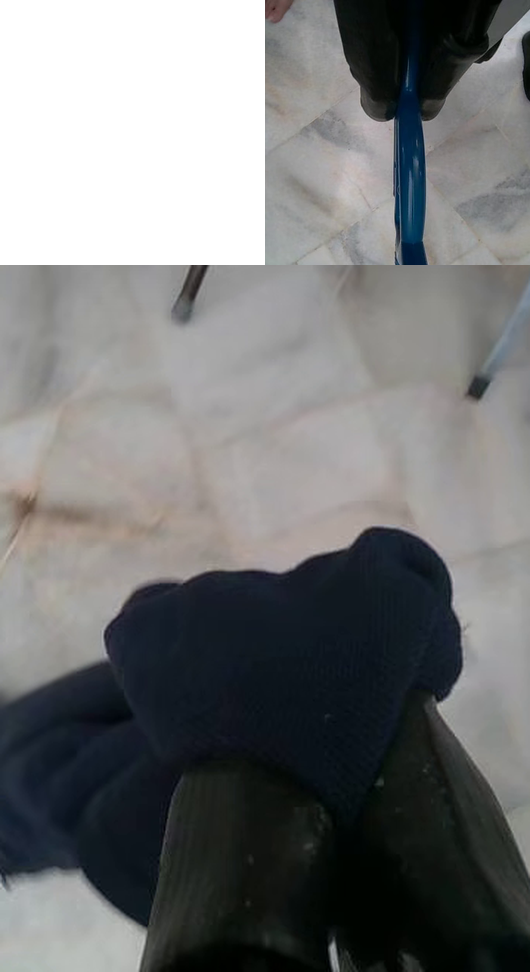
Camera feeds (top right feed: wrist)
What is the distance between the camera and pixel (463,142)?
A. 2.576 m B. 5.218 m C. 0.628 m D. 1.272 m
C.
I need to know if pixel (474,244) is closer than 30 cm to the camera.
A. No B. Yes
A.
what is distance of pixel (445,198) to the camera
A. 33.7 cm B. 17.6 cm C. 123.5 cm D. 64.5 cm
D.
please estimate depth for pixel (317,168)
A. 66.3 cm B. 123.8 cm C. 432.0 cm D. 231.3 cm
A.
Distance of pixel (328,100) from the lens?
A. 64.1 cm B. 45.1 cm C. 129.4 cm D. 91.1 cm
A.
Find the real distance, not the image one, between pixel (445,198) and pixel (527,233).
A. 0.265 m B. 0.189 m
A.
